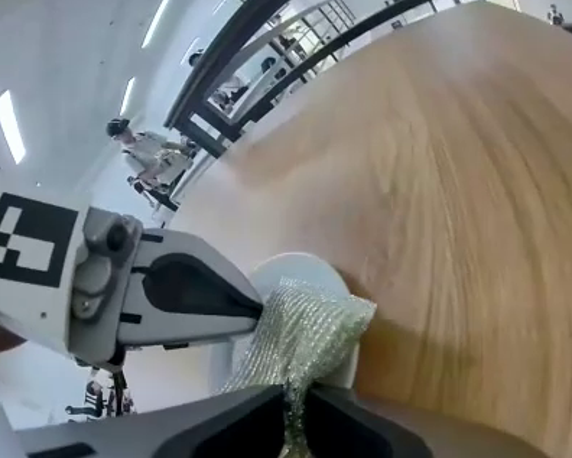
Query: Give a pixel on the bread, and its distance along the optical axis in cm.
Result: no bread visible
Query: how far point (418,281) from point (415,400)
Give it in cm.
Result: approx. 6.1 centimetres
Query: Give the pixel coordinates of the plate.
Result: (299,269)
